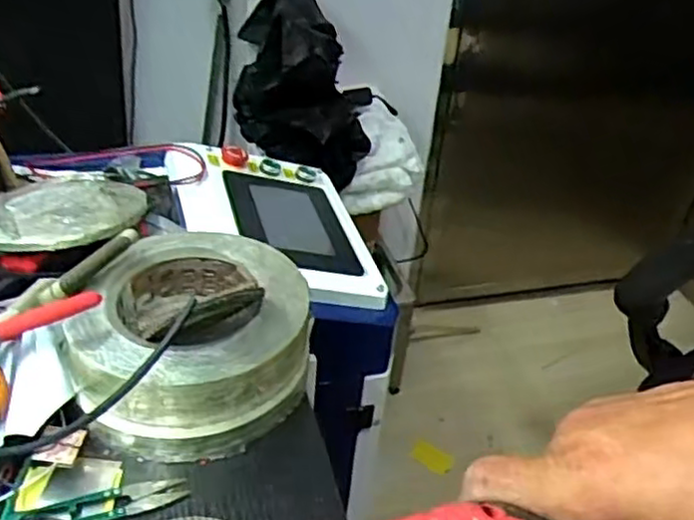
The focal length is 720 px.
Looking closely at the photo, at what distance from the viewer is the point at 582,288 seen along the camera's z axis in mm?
1964

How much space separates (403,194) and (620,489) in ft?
3.609

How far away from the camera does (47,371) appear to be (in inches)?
21.44

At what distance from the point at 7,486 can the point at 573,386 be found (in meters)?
1.458

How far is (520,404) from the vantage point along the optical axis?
5.442ft

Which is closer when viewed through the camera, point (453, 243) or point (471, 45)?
point (453, 243)

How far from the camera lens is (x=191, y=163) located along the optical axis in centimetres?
99.1

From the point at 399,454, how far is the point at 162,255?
3.096 ft

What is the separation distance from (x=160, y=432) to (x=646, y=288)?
2.696ft

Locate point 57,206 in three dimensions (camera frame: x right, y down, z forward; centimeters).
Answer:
(-29.9, -5.5, 74.3)

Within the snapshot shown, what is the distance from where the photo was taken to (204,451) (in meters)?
0.536

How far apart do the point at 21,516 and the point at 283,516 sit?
17.5 cm

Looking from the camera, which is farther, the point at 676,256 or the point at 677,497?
the point at 676,256

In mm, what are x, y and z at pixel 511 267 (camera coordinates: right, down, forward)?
(430, 20, 1884)

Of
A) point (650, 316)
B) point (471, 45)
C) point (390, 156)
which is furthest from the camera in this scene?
point (471, 45)

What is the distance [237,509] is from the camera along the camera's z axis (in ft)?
1.659

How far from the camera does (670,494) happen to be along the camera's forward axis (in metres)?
0.262

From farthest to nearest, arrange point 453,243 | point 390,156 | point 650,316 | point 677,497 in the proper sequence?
point 453,243
point 390,156
point 650,316
point 677,497

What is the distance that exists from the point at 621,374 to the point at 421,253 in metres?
0.576

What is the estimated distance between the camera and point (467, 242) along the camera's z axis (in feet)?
5.845

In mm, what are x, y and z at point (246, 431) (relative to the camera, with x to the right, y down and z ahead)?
(-76, 131, 548)

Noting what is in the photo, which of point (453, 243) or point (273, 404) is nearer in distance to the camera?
point (273, 404)

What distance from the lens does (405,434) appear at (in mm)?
1515
